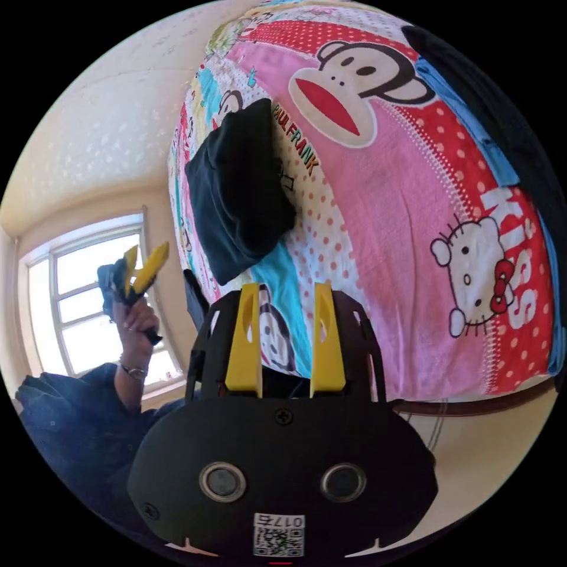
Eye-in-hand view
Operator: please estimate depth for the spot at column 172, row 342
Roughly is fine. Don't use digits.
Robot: One hundred thirty-three centimetres.
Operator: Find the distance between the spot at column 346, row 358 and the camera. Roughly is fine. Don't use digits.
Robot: Seven centimetres.
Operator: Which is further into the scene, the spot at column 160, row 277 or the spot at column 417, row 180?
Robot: The spot at column 160, row 277.
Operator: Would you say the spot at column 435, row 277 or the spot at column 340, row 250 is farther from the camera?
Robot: The spot at column 340, row 250.
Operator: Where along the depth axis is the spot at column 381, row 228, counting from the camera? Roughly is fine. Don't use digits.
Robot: Thirteen centimetres.
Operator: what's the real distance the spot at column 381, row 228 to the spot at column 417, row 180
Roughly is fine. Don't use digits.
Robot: Five centimetres.
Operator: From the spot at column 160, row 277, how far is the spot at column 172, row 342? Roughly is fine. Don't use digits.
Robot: Sixty-two centimetres.
